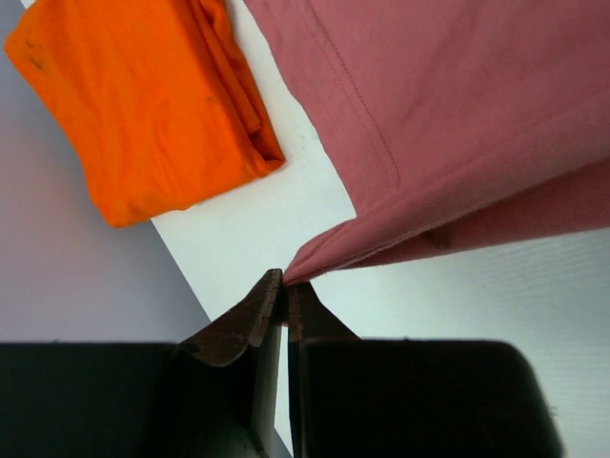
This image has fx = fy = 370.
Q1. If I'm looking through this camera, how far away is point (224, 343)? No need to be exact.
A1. Approx. 8 cm

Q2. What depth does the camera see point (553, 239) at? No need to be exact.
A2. Approx. 15 cm

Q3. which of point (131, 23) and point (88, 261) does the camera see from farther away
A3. Point (88, 261)

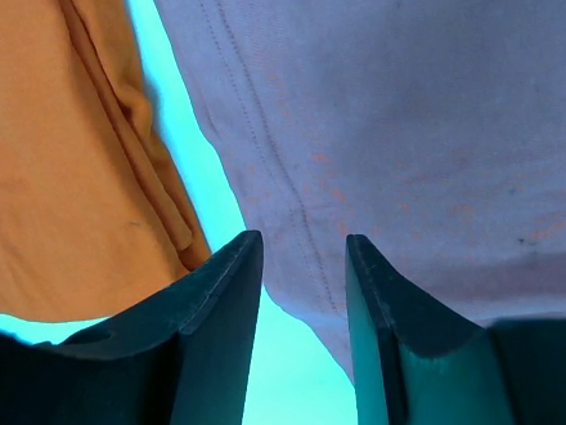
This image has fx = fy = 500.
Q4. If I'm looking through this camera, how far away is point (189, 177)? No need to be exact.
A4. Approx. 23 cm

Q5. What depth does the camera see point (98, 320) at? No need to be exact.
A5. Approx. 27 cm

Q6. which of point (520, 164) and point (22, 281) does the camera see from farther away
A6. Point (22, 281)

